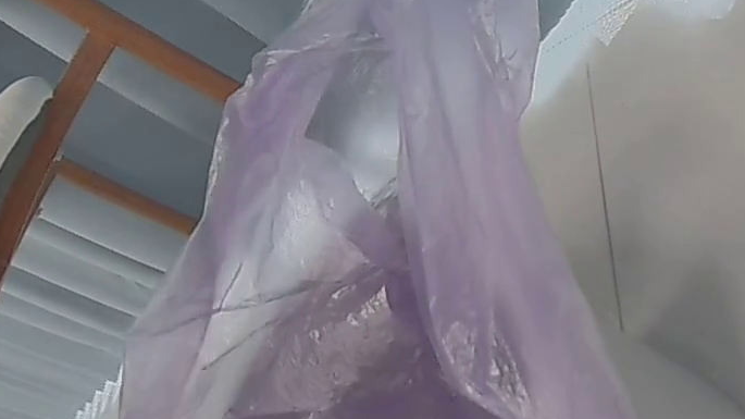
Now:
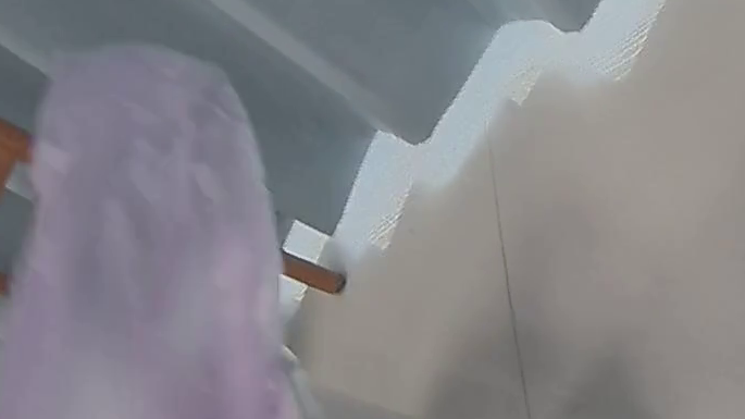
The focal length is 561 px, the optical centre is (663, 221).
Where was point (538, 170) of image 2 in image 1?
[641, 95]
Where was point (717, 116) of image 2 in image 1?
out of view
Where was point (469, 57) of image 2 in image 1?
out of view
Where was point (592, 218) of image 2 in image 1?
[694, 143]
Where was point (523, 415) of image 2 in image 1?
[614, 323]
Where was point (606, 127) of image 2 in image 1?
[711, 60]
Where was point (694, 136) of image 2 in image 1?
out of view
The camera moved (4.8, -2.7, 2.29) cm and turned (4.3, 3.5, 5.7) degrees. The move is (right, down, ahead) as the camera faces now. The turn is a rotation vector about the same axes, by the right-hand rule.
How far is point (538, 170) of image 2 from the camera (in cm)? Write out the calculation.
Match in image 1: (641, 95)
Lens distortion: small
With the camera's turn undone = (641, 95) rotated by (-4.3, -3.5, -5.7) degrees = (597, 142)
Shift in x = 597 - 538 = 59 px
Pixels from centre = 597 - 663 = -66 px
Depth = (focal length * move right - pixels from centre * move ahead) / shift = (561 * 4.8 - (-66) * 2.29) / 59 = (2692.8 - (-151.14)) / 59 = 2843.94 / 59 = 48.2 cm
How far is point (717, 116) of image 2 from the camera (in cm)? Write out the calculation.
Match in image 1: out of view, so can't triangulate
Depth by eye: about 42.2 cm
